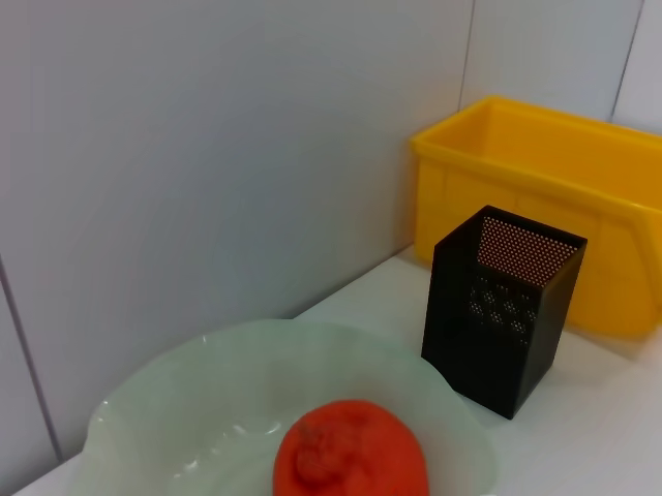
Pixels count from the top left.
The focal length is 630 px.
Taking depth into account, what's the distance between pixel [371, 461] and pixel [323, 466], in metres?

About 0.026 m

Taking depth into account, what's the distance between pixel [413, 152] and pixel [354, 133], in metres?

About 0.089 m

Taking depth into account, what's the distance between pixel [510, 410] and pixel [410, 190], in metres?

About 0.223 m

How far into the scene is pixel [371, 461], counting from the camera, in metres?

About 0.333 m

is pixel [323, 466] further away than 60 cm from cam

No

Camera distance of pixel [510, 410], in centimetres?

About 41.9 cm

